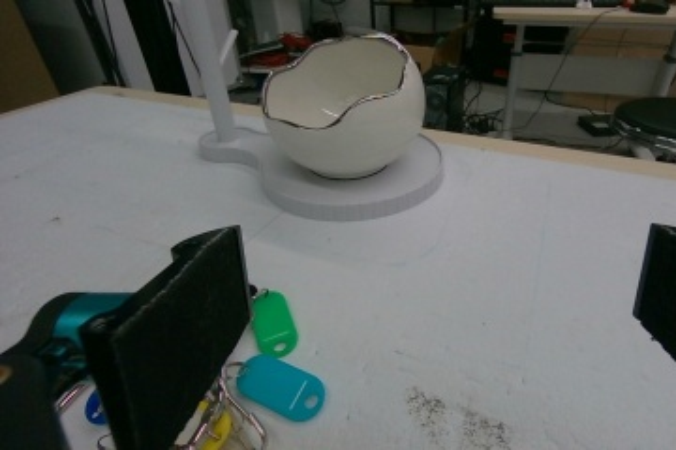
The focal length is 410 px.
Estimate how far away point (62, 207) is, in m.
0.34
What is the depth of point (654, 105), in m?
1.07
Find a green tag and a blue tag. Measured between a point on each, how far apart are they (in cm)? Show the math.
Green tag: at (273, 323), depth ≈ 22.6 cm
Blue tag: at (276, 385), depth ≈ 19.4 cm
Difference in the image plane ≈ 2.5 cm
Depth difference = 22.6 - 19.4 = 3.2 cm
Total distance = √(difference in the image plane² + depth difference²) = √(2.5² + 3.2²) = 4.1 cm
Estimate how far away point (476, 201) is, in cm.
33.9
